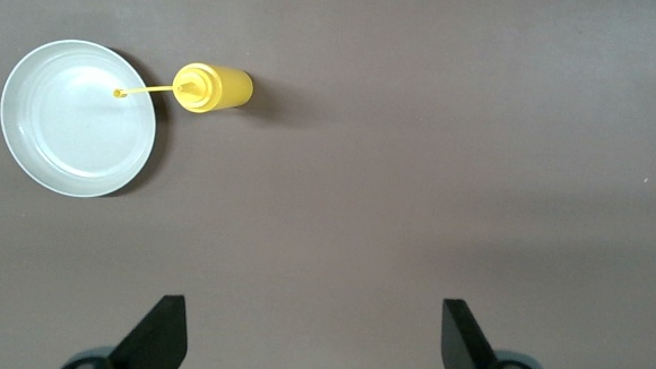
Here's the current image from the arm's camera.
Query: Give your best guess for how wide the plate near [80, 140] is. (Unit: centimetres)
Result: Maybe 20 centimetres.
